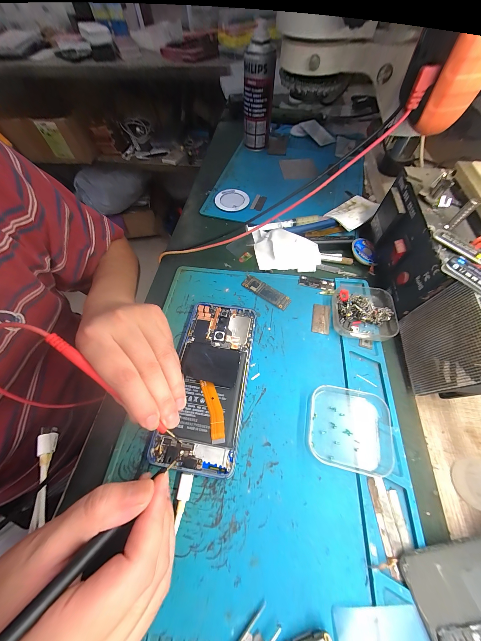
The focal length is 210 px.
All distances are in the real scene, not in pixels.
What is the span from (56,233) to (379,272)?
0.389 metres

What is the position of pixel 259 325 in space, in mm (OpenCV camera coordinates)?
(22, 5, 243)

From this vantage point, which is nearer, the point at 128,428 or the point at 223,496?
the point at 223,496

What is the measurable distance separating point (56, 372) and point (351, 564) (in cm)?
35.7

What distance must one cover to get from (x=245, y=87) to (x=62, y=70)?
2.556 feet

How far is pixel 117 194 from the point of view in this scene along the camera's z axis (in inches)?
45.85

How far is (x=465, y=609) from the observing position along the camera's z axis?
0.431 ft

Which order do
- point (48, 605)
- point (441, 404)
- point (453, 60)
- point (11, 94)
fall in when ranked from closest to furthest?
point (48, 605), point (453, 60), point (441, 404), point (11, 94)

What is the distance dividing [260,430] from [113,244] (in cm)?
35.0

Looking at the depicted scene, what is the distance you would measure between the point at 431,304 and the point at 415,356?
0.052 m

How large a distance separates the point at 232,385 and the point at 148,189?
139.1cm

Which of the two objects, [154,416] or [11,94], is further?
[11,94]

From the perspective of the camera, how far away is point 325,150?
0.415 metres

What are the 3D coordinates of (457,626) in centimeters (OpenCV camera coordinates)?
(13.2, 18.7, 12.9)

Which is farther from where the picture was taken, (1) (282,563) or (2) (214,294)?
(2) (214,294)

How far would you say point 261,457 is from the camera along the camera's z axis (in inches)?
7.21

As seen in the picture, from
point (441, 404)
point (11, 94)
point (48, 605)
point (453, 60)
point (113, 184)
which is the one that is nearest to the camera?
point (48, 605)

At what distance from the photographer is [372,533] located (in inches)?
6.08

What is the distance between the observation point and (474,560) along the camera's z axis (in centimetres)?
14.0

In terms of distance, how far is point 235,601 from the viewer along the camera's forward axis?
142 mm

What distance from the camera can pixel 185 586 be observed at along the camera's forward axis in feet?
0.480

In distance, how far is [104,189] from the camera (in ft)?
3.751

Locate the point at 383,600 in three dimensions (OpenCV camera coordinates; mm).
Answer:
(94, 184, 138)
